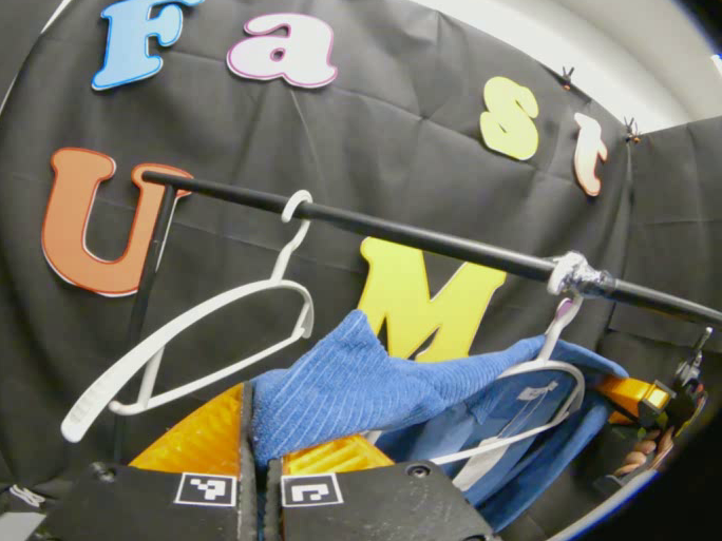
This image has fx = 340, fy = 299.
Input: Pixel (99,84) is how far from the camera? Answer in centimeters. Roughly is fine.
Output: 40 cm
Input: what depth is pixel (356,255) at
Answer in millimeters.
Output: 586 mm
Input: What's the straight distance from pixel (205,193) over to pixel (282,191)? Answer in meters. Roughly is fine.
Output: 0.26 m
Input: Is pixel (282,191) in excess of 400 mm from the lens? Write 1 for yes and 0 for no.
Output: 1
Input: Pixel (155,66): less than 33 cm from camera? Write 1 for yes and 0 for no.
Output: 0
